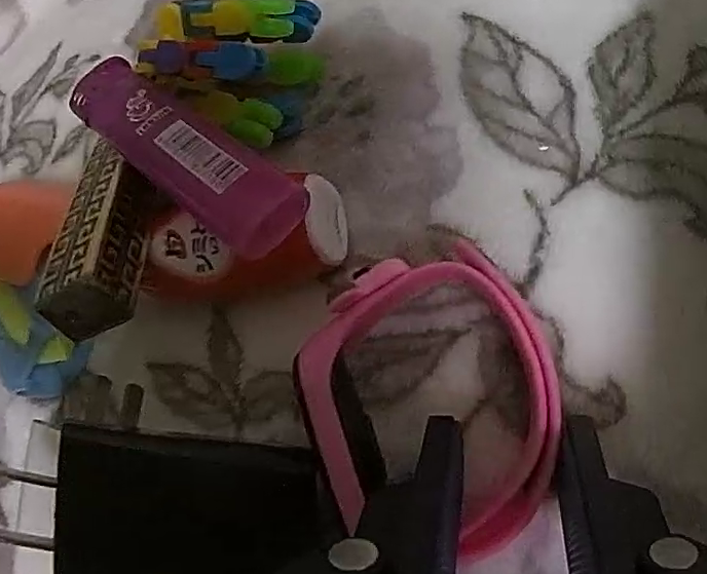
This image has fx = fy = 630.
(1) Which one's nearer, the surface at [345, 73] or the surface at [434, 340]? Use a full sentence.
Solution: When the surface at [345, 73] and the surface at [434, 340] are compared by distance to the camera, the closer is the surface at [434, 340].
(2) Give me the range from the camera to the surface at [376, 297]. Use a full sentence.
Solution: In this image, the depth of the surface at [376, 297] is roughly 13.0 cm.
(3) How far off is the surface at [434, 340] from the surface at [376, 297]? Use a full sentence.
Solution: The distance of the surface at [376, 297] from the surface at [434, 340] is about 1.6 cm.
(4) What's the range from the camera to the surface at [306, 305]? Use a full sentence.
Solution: The camera's distance to the surface at [306, 305] comes out to 14.7 cm.
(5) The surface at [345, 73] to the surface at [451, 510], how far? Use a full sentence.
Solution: The direct distance between the surface at [345, 73] and the surface at [451, 510] works out to 11.6 cm.
